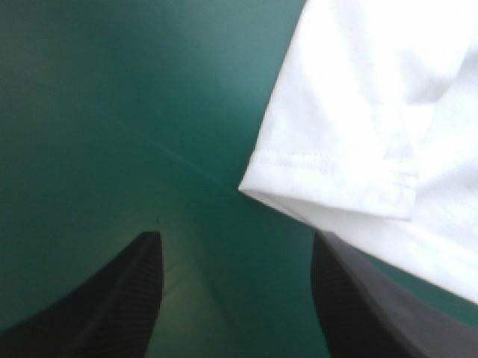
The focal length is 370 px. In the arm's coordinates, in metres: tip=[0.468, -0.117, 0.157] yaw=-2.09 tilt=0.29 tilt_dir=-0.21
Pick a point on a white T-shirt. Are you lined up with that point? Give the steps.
White T-shirt: pixel (366, 154)
Spot straight below the gripper: (251, 208)
Gap right in the picture: about 0.057 m
Gap up in the picture: about 0.028 m
Picture right, in the arm's axes = (cos(yaw), sin(yaw)) = (cos(-2.09), sin(-2.09)) = (-0.496, -0.868)
Picture up, in the arm's axes = (-sin(yaw), cos(yaw)) = (0.868, -0.496)
Move = gap right * picture right + gap up * picture up = 0.057 * (-0.496, -0.868) + 0.028 * (0.868, -0.496) = (-0.004, -0.063) m
Goal = tip + move = (0.468, -0.117) + (-0.004, -0.063) = (0.464, -0.180) m
Distance to move = sqrt((-0.004)^2 + (-0.063)^2) = 0.063 m
Lined up (within 0.02 m)? 0.063 >= 0.02, so no
